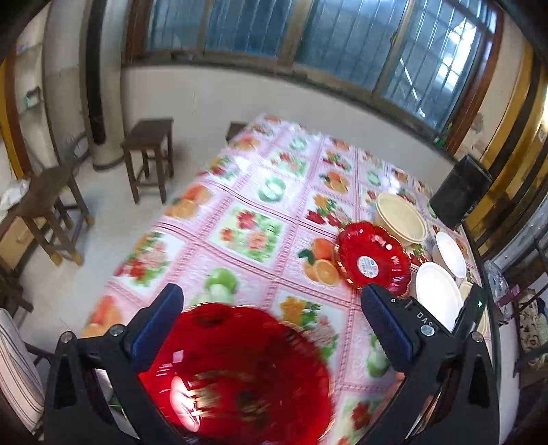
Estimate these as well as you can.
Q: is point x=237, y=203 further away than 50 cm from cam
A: no
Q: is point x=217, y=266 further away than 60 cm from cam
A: no
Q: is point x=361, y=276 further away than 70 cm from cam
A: no
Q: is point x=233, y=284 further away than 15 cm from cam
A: yes
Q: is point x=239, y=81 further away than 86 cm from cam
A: yes
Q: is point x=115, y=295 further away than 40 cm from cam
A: no
